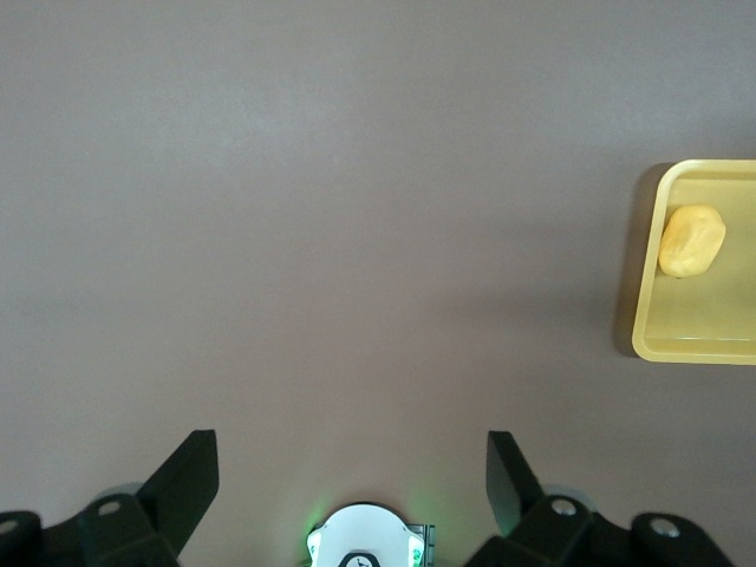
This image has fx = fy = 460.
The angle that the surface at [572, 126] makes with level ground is 0 degrees.
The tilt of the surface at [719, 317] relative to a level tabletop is 1 degree.
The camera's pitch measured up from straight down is 15 degrees.
